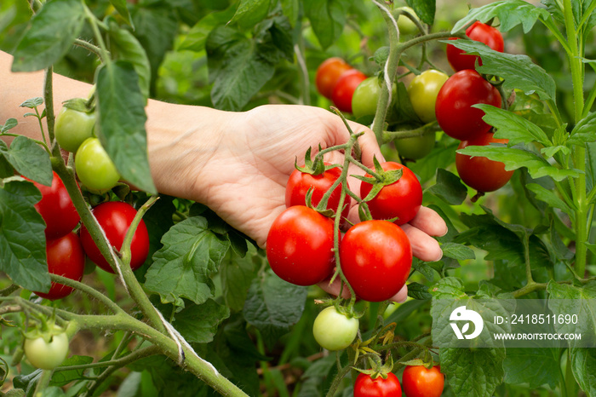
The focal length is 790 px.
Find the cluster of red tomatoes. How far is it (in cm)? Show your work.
Location: (469, 116)
Endpoints: (467, 29), (479, 191)
Size in the image = √((479 - 467)² + (191 - 29)²) = 162 px
Real size ≈ 13.5 cm
Distance from the camera = focal length · real size / size in the image = 790 · 13.5 / 162 = 65.8 cm
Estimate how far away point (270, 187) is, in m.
0.679
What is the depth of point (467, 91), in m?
0.640
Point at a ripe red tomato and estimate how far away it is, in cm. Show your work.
Location: (375, 259)
Endpoints: (372, 221), (380, 301)
Size in the image = √((380 - 372)² + (301 - 221)²) = 80 px
Real size ≈ 5.4 cm
Distance from the camera = focal length · real size / size in the image = 790 · 5.4 / 80 = 53.3 cm
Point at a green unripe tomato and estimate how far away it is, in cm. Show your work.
Location: (95, 166)
Endpoints: (84, 141), (106, 191)
Size in the image = √((106 - 84)² + (191 - 141)²) = 55 px
Real size ≈ 3.3 cm
Distance from the camera = focal length · real size / size in the image = 790 · 3.3 / 55 = 47.4 cm
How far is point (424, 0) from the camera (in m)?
0.650
